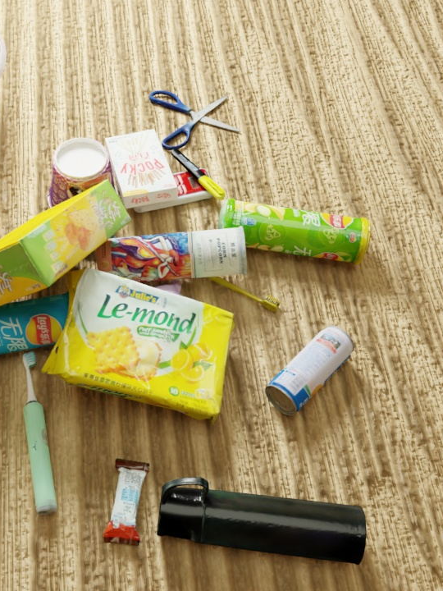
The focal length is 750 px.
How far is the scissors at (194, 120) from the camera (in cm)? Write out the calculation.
Opposite edges: (164, 148), (236, 128)
Real span across the line of sight ≈ 12.8 cm
Span in the image = √((236 - 164)² + (148 - 128)²) = 75 px
Depth = focal length × real span / span in the image = 750 × 12.8 / 75 = 128.0 cm
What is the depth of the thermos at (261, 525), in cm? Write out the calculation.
Opposite edges: (160, 503), (365, 540)
Real span across the line of sight ≈ 24.9 cm
Span in the image = √((365 - 160)² + (540 - 503)²) = 208 px
Depth = focal length × real span / span in the image = 750 × 24.9 / 208 = 89.8 cm
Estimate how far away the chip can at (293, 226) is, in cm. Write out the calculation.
Opposite edges: (218, 221), (368, 243)
Real span across the line of sight ≈ 22.9 cm
Span in the image = √((368 - 218)² + (243 - 221)²) = 152 px
Depth = focal length × real span / span in the image = 750 × 22.9 / 152 = 113.0 cm
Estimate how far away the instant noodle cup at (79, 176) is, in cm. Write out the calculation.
Opposite edges: (100, 142), (50, 206)
Real span across the line of sight ≈ 12.4 cm
Span in the image = √((100 - 50)² + (206 - 142)²) = 81 px
Depth = focal length × real span / span in the image = 750 × 12.4 / 81 = 114.8 cm
